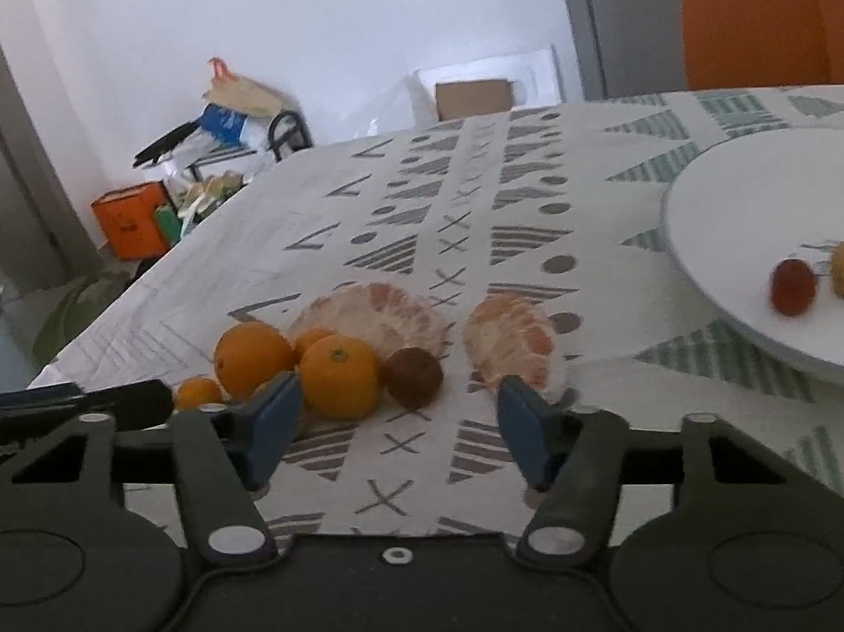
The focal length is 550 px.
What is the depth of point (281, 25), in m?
1.800
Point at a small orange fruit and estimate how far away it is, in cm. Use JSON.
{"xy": [339, 369], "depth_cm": 22.8}
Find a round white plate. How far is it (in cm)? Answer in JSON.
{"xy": [761, 201], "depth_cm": 24.8}
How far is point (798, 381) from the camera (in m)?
0.170
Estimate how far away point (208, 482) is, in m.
0.068
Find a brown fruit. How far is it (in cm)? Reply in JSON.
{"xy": [412, 375], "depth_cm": 22.9}
